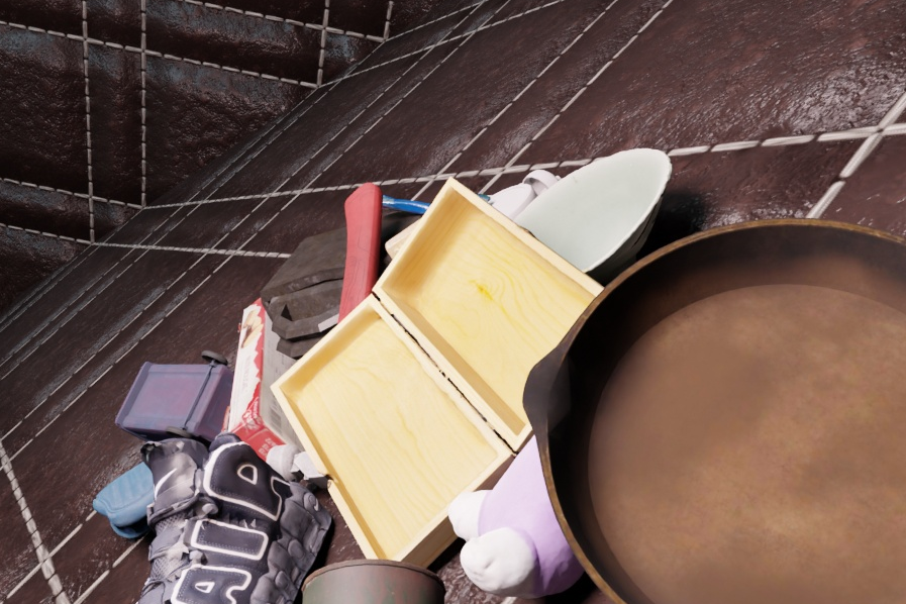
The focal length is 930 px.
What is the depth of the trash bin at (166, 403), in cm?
103.0
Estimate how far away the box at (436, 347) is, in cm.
71.4
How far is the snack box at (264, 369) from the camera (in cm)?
98.7
